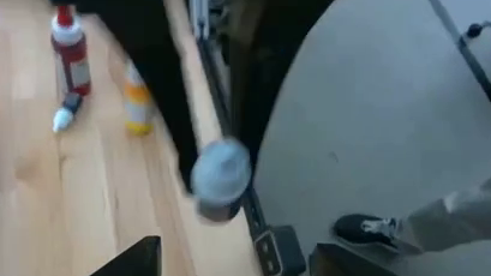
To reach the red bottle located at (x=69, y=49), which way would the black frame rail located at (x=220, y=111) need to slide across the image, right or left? Left.
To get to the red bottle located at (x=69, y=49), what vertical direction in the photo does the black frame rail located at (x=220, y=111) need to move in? Up.
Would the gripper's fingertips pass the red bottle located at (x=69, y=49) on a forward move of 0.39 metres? Yes.
